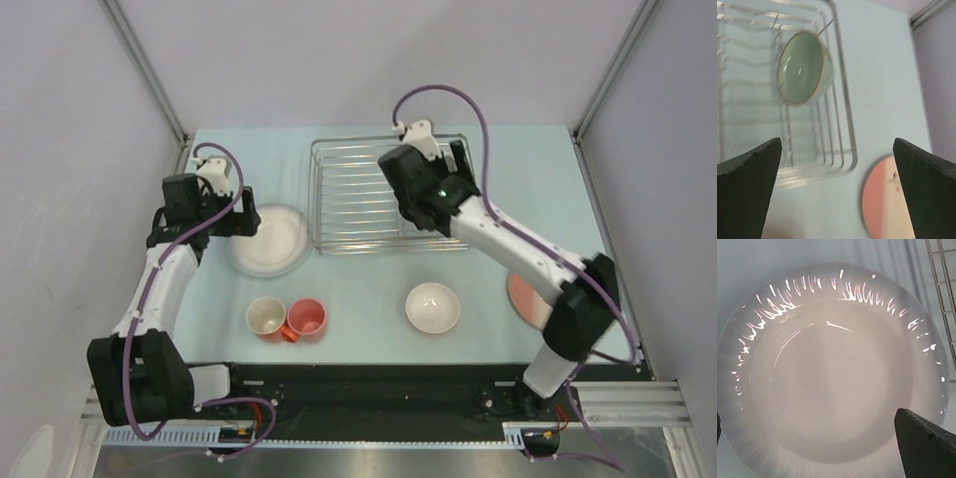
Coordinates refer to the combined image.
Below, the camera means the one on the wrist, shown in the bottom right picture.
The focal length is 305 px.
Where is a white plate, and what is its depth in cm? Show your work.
Location: (827, 379)
Edge pixels: (761, 477), (896, 284)
Size in pixels = √((896 − 761)² + (477 − 284)²) = 236 px
True size ≈ 20.7 cm
Depth = focal length × true size / size in pixels = 305 × 20.7 / 236 = 26.8 cm
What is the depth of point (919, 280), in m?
0.312
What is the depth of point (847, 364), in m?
0.296
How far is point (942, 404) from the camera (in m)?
0.276
